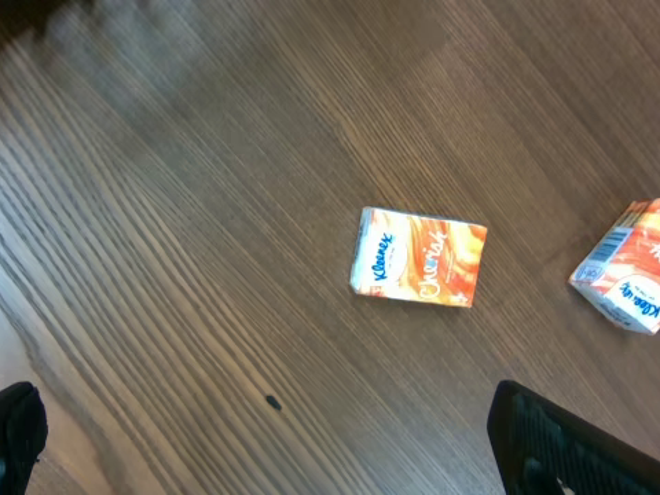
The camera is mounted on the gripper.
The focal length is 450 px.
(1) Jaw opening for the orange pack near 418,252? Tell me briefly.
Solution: Best guess: 5 cm.
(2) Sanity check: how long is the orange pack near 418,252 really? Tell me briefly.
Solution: close to 7 cm
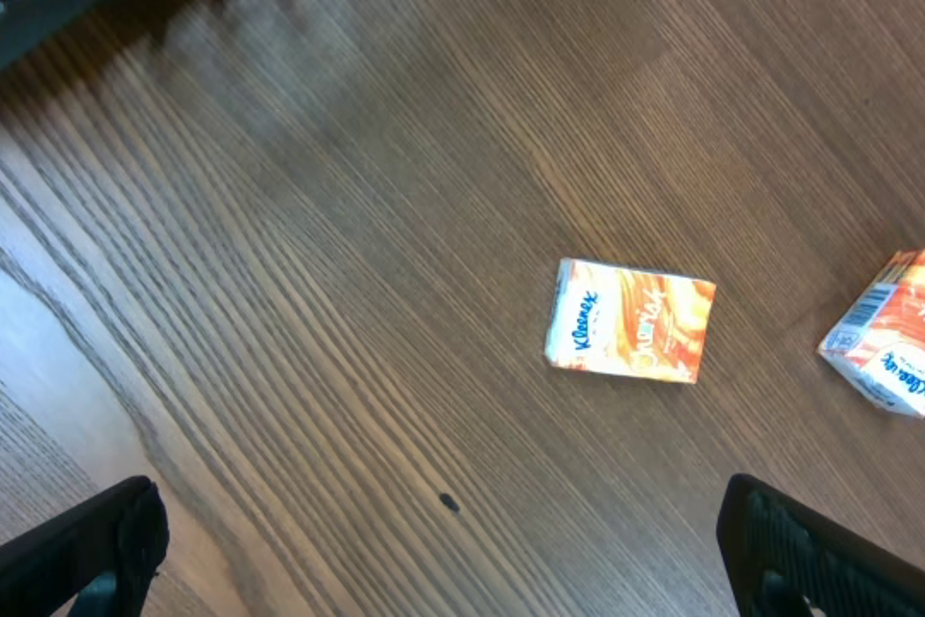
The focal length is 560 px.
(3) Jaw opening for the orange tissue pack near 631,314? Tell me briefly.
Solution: Best guess: 5 cm.
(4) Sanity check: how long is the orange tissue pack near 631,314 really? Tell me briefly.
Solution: close to 7 cm
